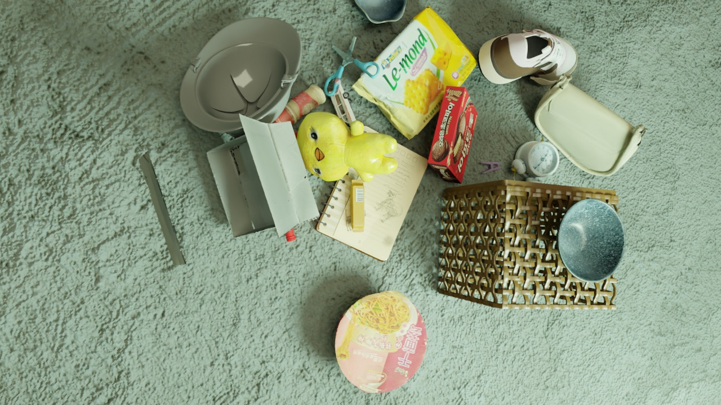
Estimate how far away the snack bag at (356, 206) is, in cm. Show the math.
Edge pixels: (356, 179), (357, 232)
Actual span across the line of sight ≈ 9.9 cm
Apparent span = √((357 - 356)² + (232 - 179)²) = 53 px
Focal length ≈ 520 px
Depth = focal length · actual span / apparent span = 520 · 9.9 / 53 = 97.1 cm
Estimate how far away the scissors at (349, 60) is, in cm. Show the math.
Edge pixels: (323, 90), (379, 65)
Actual span across the line of sight ≈ 11.3 cm
Apparent span = √((379 - 323)² + (90 - 65)²) = 61 px
Depth = focal length · actual span / apparent span = 520 · 11.3 / 61 = 96.3 cm
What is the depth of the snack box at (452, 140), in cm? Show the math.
Edge pixels: (465, 89), (443, 179)
Actual span across the line of sight ≈ 18.2 cm
Apparent span = √((465 - 443)² + (179 - 89)²) = 93 px
Depth = focal length · actual span / apparent span = 520 · 18.2 / 93 = 101.8 cm
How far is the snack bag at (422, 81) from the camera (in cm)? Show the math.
Edge pixels: (455, 32), (382, 112)
Actual span across the line of sight ≈ 21.4 cm
Apparent span = √((455 - 382)² + (112 - 32)²) = 108 px
Depth = focal length · actual span / apparent span = 520 · 21.4 / 108 = 103.0 cm
